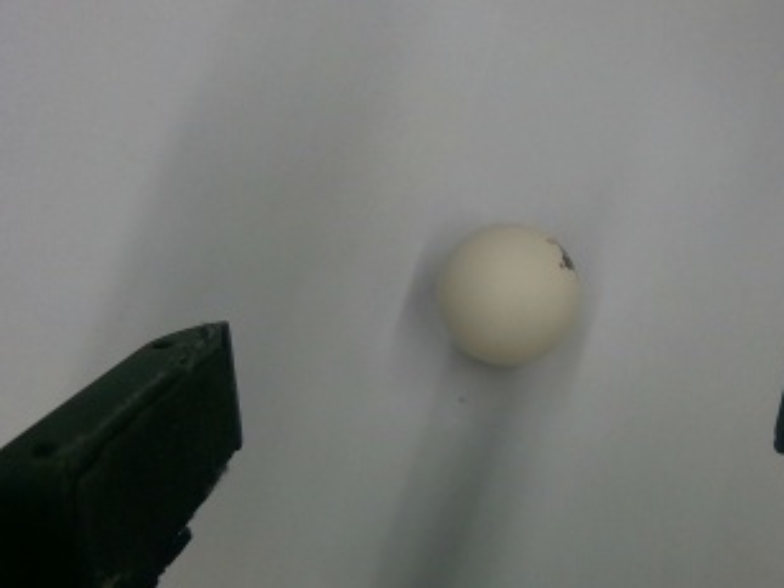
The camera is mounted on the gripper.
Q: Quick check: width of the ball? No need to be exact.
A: 0.04 meters.
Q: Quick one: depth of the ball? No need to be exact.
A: 0.15 meters.
